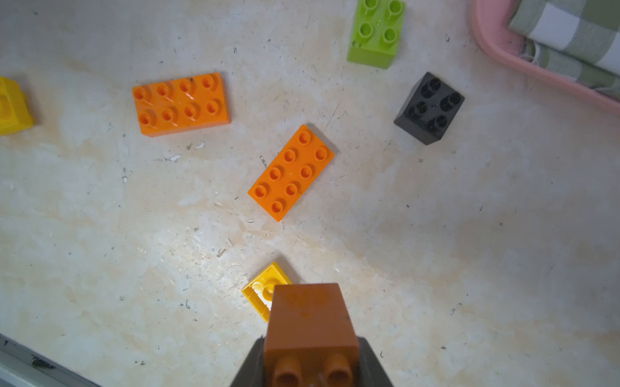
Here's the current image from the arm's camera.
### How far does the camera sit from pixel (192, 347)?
About 18.6 centimeters.

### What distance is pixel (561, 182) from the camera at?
It's about 17.8 centimeters away.

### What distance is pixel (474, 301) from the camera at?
18.1 centimeters or so.

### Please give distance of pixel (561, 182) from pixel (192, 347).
Around 31.9 centimeters, point to point.

